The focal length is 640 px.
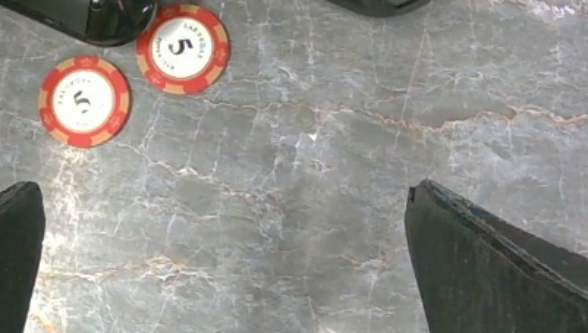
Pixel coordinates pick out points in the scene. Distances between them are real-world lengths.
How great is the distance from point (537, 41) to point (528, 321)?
206mm

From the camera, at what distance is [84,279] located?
0.261 metres

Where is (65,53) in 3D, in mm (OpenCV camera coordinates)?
(-101, -50, 267)

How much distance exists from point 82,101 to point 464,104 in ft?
0.528

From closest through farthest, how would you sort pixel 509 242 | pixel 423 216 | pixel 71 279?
pixel 509 242
pixel 423 216
pixel 71 279

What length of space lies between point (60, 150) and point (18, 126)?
0.87 inches

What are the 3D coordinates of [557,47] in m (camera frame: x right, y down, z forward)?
(0.110, -0.050, 0.274)

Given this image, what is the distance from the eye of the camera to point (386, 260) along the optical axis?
26.5 cm

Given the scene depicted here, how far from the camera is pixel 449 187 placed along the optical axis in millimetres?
269

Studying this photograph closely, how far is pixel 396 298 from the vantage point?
26.4 cm

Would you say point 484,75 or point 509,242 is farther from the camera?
point 484,75

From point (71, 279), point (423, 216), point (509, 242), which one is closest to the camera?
point (509, 242)

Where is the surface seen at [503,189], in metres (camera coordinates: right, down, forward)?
(0.084, 0.009, 0.269)

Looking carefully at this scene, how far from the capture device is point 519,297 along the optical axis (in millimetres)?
98

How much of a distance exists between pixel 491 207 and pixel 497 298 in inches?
6.69

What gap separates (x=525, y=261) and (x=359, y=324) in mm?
171

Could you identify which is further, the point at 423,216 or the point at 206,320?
the point at 206,320

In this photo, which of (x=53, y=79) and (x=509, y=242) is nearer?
(x=509, y=242)

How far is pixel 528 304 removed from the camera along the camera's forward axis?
0.095 meters

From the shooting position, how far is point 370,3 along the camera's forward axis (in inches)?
9.66

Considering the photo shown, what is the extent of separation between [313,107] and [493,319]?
0.171m

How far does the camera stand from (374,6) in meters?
0.246

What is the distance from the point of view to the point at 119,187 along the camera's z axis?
264mm
